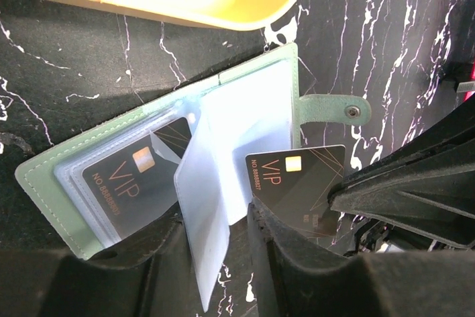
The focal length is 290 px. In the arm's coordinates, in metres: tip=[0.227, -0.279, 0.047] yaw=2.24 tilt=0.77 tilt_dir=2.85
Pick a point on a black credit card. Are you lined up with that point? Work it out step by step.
Black credit card: at (294, 174)
Where the gripper would land, going straight down: (215, 194)
Error right in the picture ≈ 0.046 m
Error up in the picture ≈ 0.003 m
Picture right, in the arm's axes = (cos(yaw), sin(yaw)) = (cos(2.24), sin(2.24)) = (-0.620, 0.784)
Picture up, in the arm's axes = (-sin(yaw), cos(yaw)) = (-0.784, -0.620)
Move = error right × picture right + error up × picture up = 0.046 × (-0.620, 0.784) + 0.003 × (-0.784, -0.620) = (-0.031, 0.034) m
Goal = tip + move = (0.227, -0.279) + (-0.031, 0.034) = (0.196, -0.245) m
Length of the move = √((-0.031)² + 0.034²) = 0.046 m
Lined up (within 0.02 m)? 0.046 ≥ 0.02, so no
